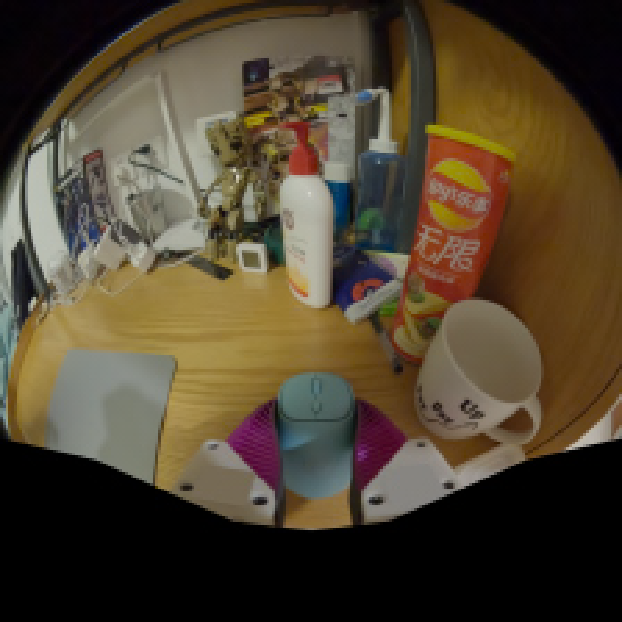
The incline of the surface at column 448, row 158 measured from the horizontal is 89°.
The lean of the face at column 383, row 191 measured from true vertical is 4°.
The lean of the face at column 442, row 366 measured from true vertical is 1°.
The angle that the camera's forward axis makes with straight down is 46°.
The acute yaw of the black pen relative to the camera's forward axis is 11°.
